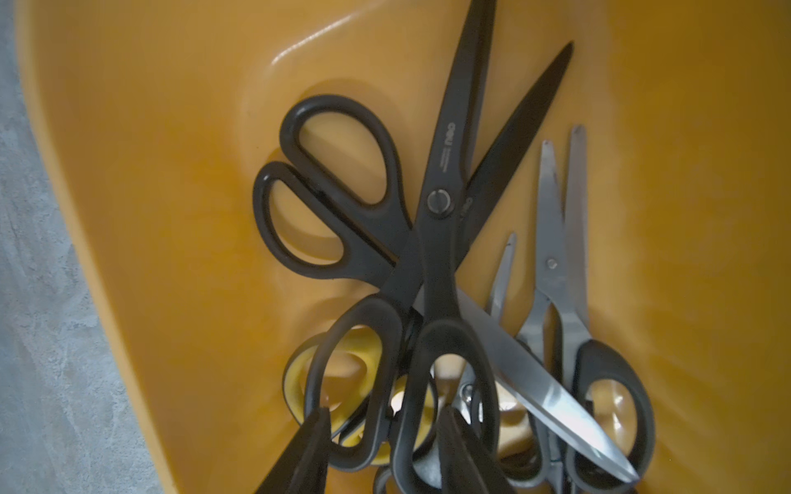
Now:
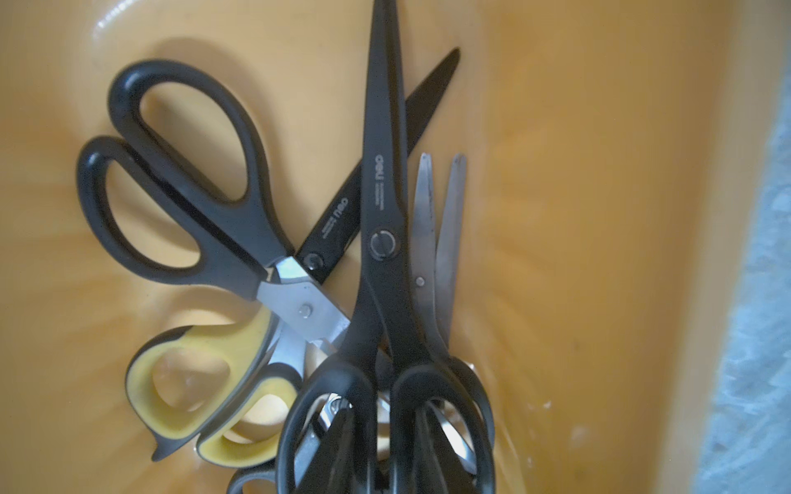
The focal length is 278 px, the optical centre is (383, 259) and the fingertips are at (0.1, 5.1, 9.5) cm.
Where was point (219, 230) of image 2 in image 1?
[362, 231]
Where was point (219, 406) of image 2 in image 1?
[358, 406]
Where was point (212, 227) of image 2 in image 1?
[356, 228]
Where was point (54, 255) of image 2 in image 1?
[230, 267]
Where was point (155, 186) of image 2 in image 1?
[312, 197]
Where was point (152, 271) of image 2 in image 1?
[305, 268]
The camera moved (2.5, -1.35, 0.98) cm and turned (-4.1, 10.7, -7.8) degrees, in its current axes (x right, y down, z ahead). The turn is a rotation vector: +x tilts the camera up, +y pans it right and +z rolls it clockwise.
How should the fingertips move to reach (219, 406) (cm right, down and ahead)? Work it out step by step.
Same point in image 1: (358, 406)
Lens distortion: small
Without the rotation = (358, 406) rotated by (4.1, -10.7, 7.8) degrees = (287, 379)
Parallax in x = 287 - 219 = 68 px
Pixels from centre = 287 - 383 = -96 px
Depth = (focal length × move right - pixels from centre × move ahead) / parallax = (278 × 2.5 - (-96) × 0.98) / 68 = (695 - (-94.08)) / 68 = 789.08 / 68 = 11.6 cm
Right of the camera ≈ -6.8 cm
Down from the camera ≈ 5.7 cm
From the fingertips = (right, down, depth) - fingertips = (-6.8, 5.7, 11.6) - (0.1, 5.1, 9.5) = (-6.9, 0.6, 2.1) cm
Between the fingers? no
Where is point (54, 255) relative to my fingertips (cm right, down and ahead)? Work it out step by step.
Same point in image 1: (230, 267)
Lens distortion: small
Without the rotation = (230, 267) rotated by (4.1, -10.7, 7.8) degrees = (155, 219)
Parallax in x = 155 - 54 = 101 px
Pixels from centre = 155 - 383 = -228 px
Depth = (focal length × move right - pixels from centre × move ahead) / parallax = (278 × 2.5 - (-228) × 0.98) / 101 = (695 - (-223.44)) / 101 = 918.44 / 101 = 9.1 cm
Right of the camera = (x - centre x) × depth / focal length = (54 - 383) × 9.1 / 278 = -10.8 cm
Down from the camera = (y - centre y) × depth / focal length = (255 - 259) × 9.1 / 278 = -0.1 cm
From the fingertips = (right, down, depth) - fingertips = (-10.8, -0.1, 9.1) - (0.1, 5.1, 9.5) = (-10.9, -5.2, -0.4) cm
Between the fingers? no
